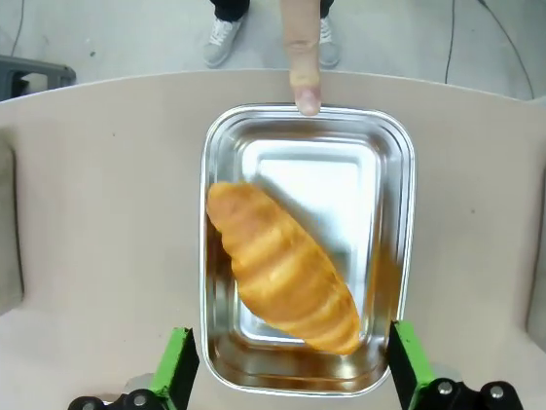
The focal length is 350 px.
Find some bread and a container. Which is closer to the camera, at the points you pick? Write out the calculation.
Bread: at (289, 282), depth ≈ 19.7 cm
Container: at (337, 167), depth ≈ 24.2 cm
Depths: 19.7 < 24.2
Answer: bread
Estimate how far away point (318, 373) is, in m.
0.238
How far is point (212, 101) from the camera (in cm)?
25.0
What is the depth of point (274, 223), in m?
0.199
